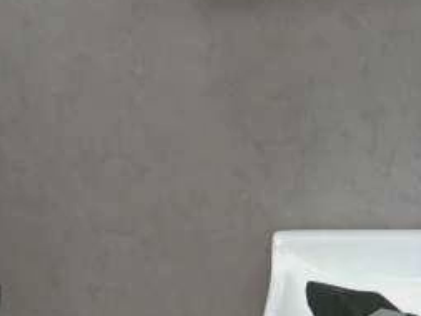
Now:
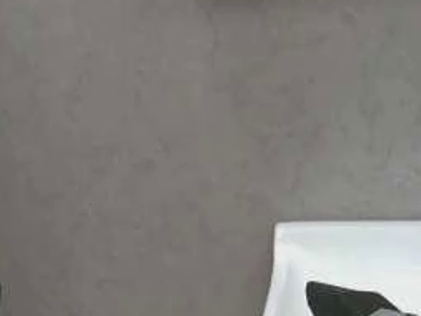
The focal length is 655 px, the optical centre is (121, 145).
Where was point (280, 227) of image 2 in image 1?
[278, 235]
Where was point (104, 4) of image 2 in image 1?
[96, 4]
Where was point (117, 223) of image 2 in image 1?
[110, 230]
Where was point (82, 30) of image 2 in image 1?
[73, 31]
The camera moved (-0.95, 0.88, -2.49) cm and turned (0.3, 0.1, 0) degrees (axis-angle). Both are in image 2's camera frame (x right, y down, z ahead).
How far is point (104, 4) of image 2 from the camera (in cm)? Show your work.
Match in image 1: (96, 4)
Lens distortion: small
With the camera's turn undone = (96, 4) rotated by (-0.3, -0.1, 0) degrees = (95, 8)
Shift in x = 95 - 104 = -9 px, too small to triangulate
Depth ≈ 71.5 cm
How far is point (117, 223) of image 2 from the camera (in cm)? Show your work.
Match in image 1: (110, 230)
Lens distortion: small
With the camera's turn undone = (110, 230) rotated by (-0.3, -0.1, 0) degrees = (109, 233)
Shift in y = 233 - 223 = 10 px
Pixels from centre = 233 - 145 = 88 px
Depth = (focal length · move down - pixels from centre · move ahead) / shift = (655 · 0.88 - 88 · (-2.49)) / 10 = (576.4 - (-219.12)) / 10 = 795.52 / 10 = 79.6 cm
